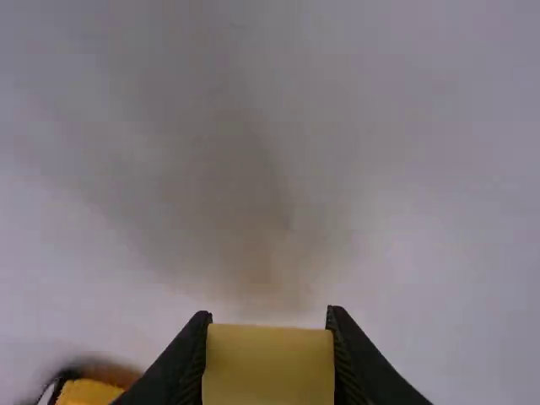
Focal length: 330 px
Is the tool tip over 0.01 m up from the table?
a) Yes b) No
a
